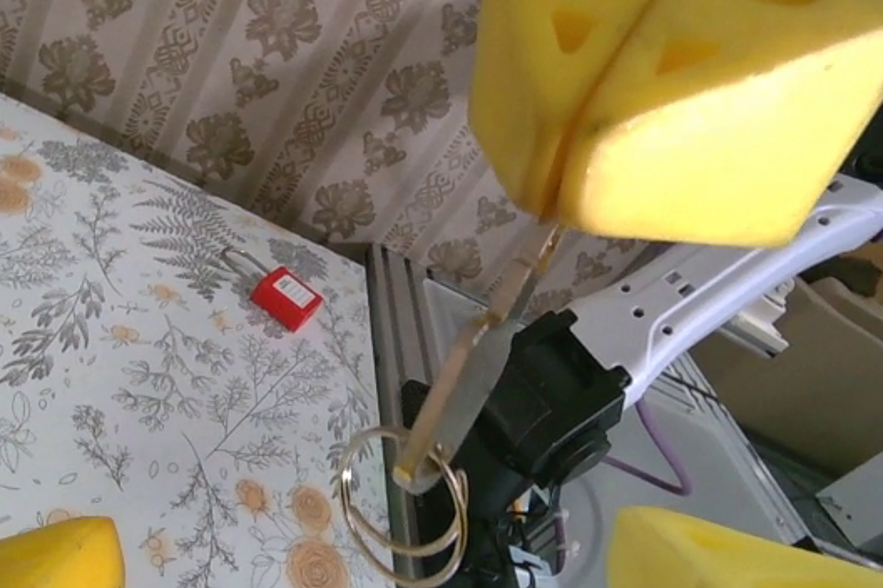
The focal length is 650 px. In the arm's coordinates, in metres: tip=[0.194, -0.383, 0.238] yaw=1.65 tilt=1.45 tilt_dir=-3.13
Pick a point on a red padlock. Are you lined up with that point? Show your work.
Red padlock: pixel (283, 296)
Where the gripper would land, going straight down: below the image
Offset right in the image ≈ 0.042 m
Offset up in the image ≈ 0.368 m
Image right, in the arm's axes = (cos(yaw), sin(yaw)) = (cos(1.65), sin(1.65)) = (-0.079, 0.997)
Image up, in the arm's axes = (-sin(yaw), cos(yaw)) = (-0.997, -0.079)
Move = offset right × image right + offset up × image up = 0.042 × (-0.079, 0.997) + 0.368 × (-0.997, -0.079) = (-0.370, 0.013) m
Target = tip + move = (0.194, -0.383) + (-0.370, 0.013) = (-0.176, -0.370) m
Distance to move = √((-0.370)² + 0.013²) = 0.370 m
Lined up (within 0.02 m)? 0.370 ≥ 0.02, so no
